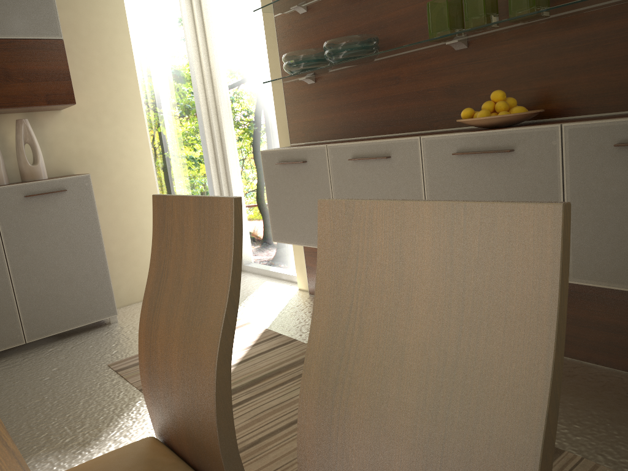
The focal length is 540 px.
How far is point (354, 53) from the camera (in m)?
2.758
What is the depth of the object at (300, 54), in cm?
304.8
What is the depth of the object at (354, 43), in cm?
278.4
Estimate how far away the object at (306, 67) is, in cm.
305.6
